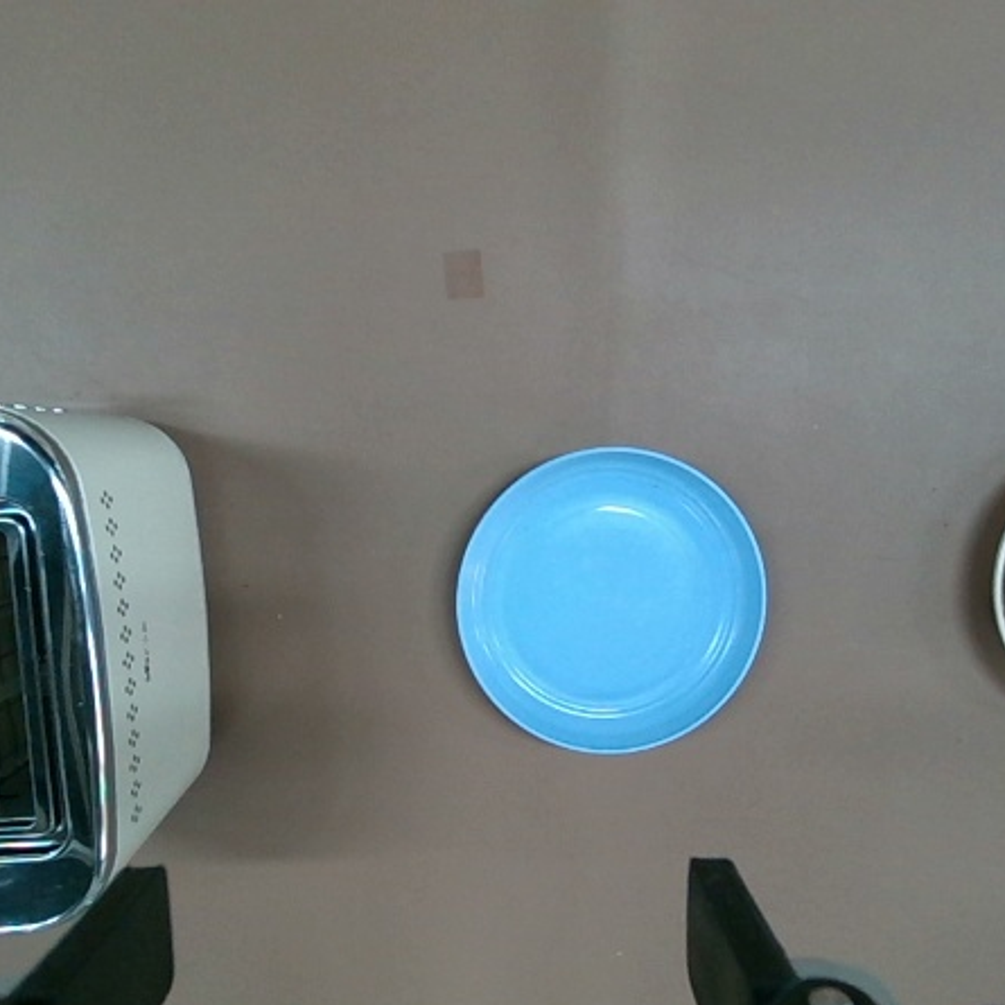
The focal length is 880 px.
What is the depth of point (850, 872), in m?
0.610
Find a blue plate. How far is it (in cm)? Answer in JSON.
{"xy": [610, 581], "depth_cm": 57.2}
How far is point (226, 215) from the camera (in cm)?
54.2
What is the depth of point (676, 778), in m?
0.597
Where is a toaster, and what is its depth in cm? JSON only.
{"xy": [28, 529], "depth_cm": 38.6}
